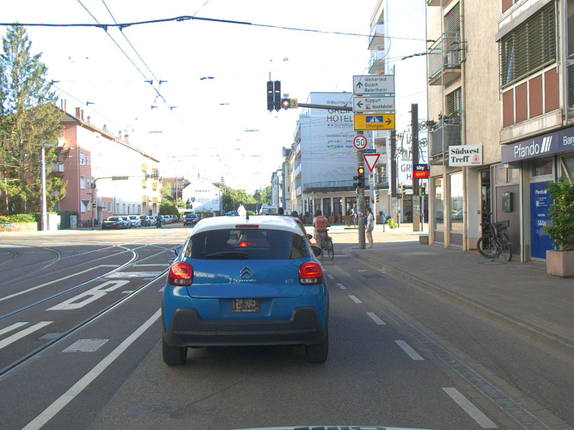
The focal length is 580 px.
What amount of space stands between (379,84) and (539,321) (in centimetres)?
1695

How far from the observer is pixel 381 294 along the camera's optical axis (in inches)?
443

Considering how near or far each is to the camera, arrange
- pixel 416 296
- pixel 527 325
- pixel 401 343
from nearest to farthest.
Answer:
pixel 401 343, pixel 527 325, pixel 416 296

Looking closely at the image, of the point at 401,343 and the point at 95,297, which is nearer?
the point at 401,343

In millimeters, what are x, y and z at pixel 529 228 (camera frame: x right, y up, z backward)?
(6169, -335, -14519)

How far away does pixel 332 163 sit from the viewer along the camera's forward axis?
2915 inches

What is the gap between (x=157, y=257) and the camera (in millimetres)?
19953

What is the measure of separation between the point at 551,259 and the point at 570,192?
53.4 inches

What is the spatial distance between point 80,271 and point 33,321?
7742 mm

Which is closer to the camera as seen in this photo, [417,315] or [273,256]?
[273,256]

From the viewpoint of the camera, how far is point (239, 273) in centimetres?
558

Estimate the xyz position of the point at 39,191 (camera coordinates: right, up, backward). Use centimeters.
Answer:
(-2647, 245, -6305)

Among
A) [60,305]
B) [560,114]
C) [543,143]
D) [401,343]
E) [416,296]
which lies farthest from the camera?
[543,143]

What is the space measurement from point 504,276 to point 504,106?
476 centimetres

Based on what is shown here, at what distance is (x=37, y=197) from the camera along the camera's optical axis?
227 ft

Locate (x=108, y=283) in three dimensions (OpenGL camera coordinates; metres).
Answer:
(-3.86, -1.43, -12.76)

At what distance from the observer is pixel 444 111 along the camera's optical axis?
2100cm

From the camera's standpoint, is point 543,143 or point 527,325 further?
point 543,143

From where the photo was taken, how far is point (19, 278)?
47.9 feet

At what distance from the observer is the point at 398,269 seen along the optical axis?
14.5 metres

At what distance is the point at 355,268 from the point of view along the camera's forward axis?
1630 cm

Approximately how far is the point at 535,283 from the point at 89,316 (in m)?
7.73

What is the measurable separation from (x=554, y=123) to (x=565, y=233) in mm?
2246
